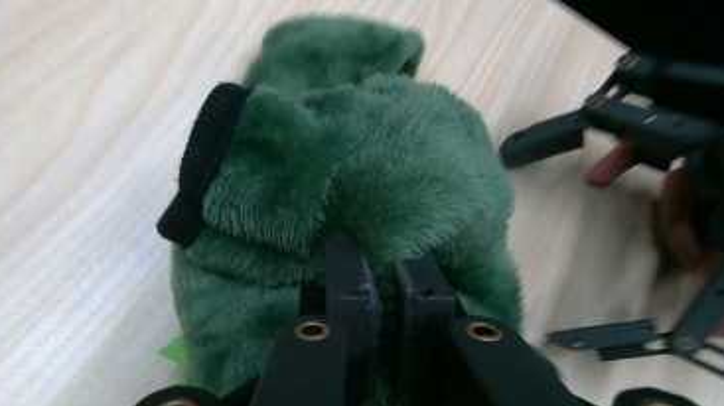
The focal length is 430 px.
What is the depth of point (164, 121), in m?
0.194
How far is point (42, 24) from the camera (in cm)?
19.6
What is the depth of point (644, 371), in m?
0.208
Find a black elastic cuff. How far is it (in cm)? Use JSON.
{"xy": [180, 225], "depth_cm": 11.3}
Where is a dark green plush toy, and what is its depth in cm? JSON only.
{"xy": [338, 146], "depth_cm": 10.8}
